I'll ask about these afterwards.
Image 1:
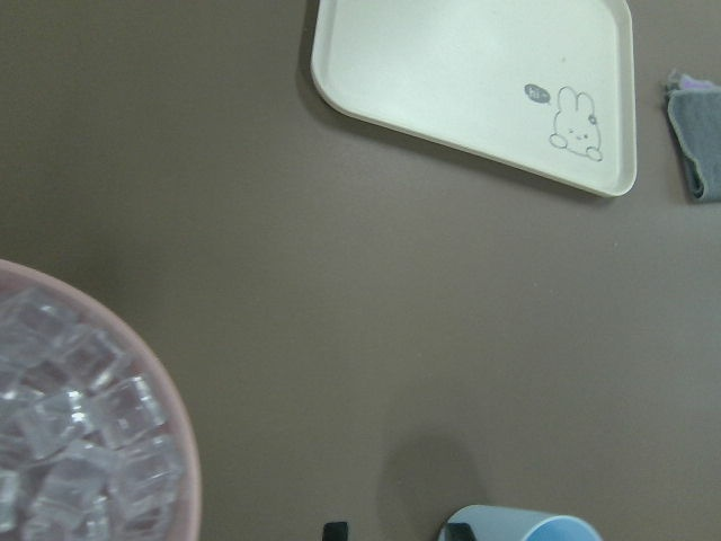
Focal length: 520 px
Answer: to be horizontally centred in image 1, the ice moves right.
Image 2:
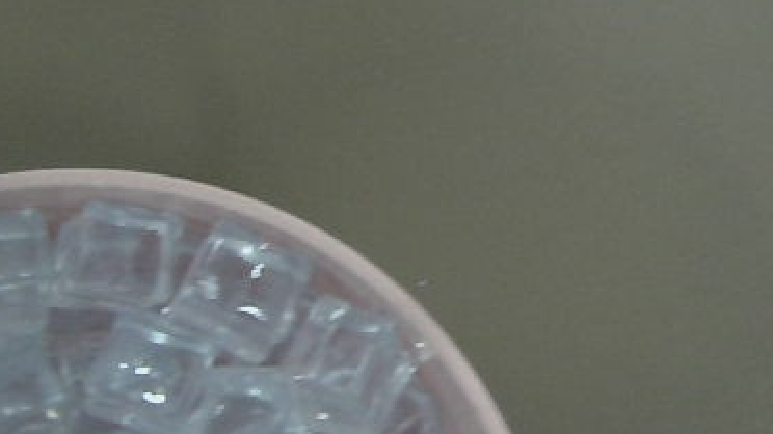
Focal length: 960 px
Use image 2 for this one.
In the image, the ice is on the left.
